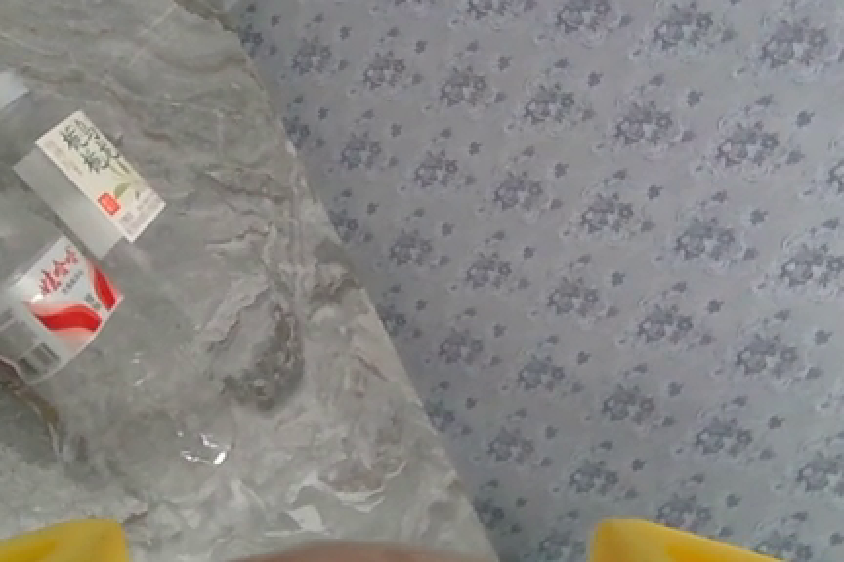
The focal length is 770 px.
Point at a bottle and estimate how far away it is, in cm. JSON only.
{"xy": [16, 281], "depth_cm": 38.3}
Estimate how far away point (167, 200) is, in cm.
58.8
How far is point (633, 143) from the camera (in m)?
0.688
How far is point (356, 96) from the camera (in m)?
0.807
